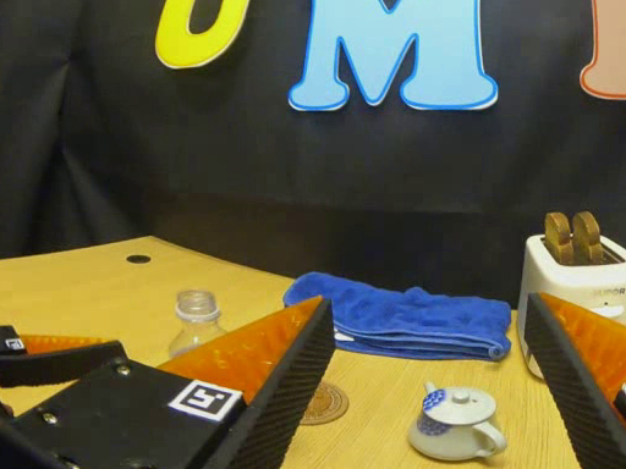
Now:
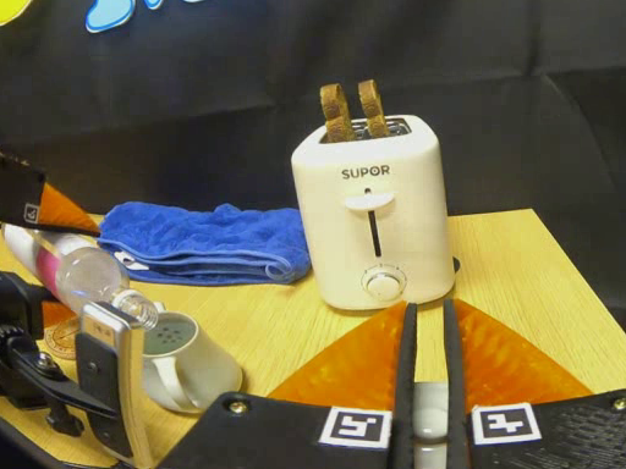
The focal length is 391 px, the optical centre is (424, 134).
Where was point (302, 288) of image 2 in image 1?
[506, 365]
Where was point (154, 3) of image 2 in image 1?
[373, 99]
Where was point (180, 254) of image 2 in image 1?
[394, 332]
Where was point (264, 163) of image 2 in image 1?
[462, 257]
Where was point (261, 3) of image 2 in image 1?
[480, 120]
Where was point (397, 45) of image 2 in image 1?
[589, 172]
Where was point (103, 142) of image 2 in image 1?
[291, 212]
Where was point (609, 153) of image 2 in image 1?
out of view
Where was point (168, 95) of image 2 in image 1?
[378, 186]
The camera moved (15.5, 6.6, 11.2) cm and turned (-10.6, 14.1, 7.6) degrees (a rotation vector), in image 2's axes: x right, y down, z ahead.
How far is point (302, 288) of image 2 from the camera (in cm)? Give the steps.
Match in image 1: (506, 365)
Lens distortion: too large to triangulate
Estimated depth ≈ 35.9 cm
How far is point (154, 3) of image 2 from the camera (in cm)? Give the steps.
Match in image 1: (373, 99)
Lens distortion: too large to triangulate
Estimated depth ≈ 45.1 cm
